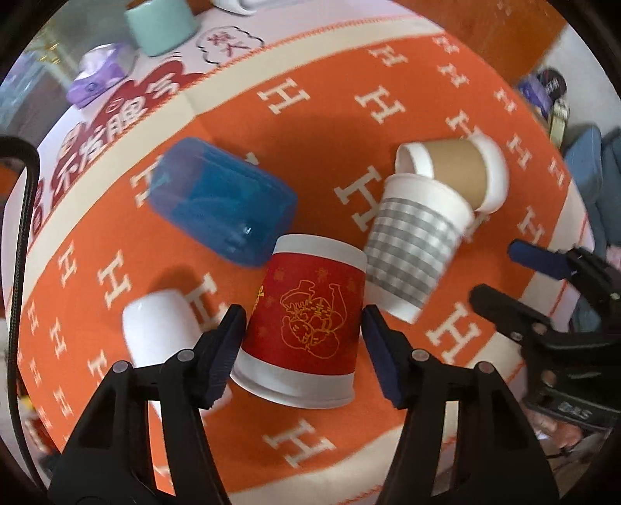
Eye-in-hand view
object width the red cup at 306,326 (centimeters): 5.5
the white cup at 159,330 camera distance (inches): 5.4
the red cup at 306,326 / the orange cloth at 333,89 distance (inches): 10.1
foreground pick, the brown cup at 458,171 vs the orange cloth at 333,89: brown cup
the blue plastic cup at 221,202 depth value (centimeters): 15.2
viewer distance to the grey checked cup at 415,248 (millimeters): 136
